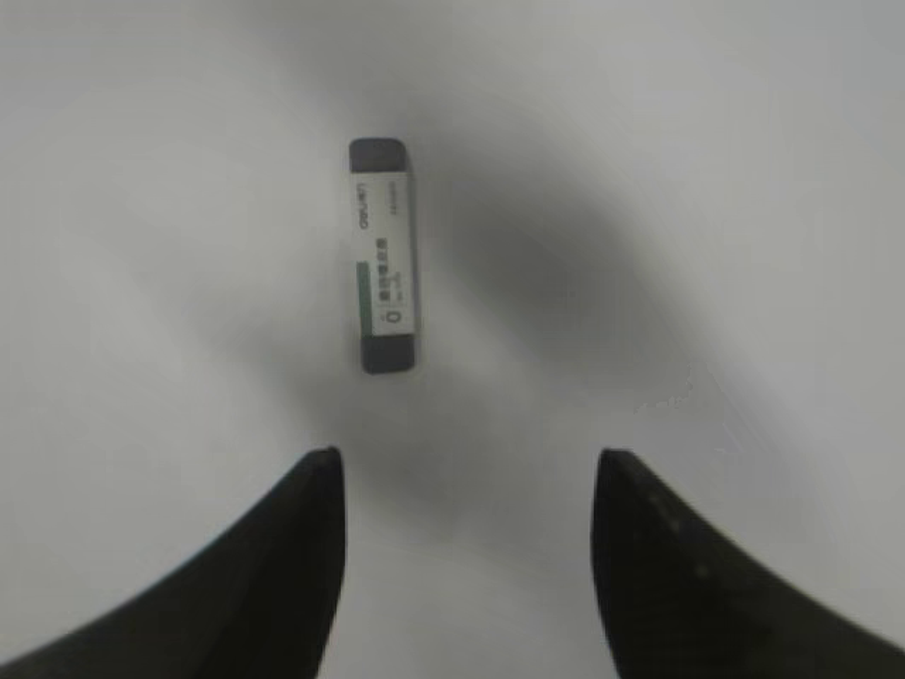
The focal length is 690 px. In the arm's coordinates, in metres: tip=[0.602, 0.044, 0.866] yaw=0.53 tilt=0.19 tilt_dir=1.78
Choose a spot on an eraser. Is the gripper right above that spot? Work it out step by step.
Eraser: pixel (381, 253)
Going straight down, the gripper lands at: (450, 373)
Offset right in the picture ≈ -0.020 m
Offset up in the picture ≈ 0.036 m
Picture right, in the arm's axes = (cos(yaw), sin(yaw)) = (cos(0.53), sin(0.53)) = (0.863, 0.506)
Picture up, in the arm's axes = (-sin(yaw), cos(yaw)) = (-0.506, 0.863)
Move = offset right * picture right + offset up * picture up = -0.020 * (0.863, 0.506) + 0.036 * (-0.506, 0.863) = (-0.035, 0.021) m
New position = tip + move = (0.602, 0.044) + (-0.035, 0.021) = (0.567, 0.065) m
Length of the move = sqrt((-0.035)^2 + 0.021^2) = 0.041 m
Lined up (within 0.02 m)? 0.041 >= 0.02, so no
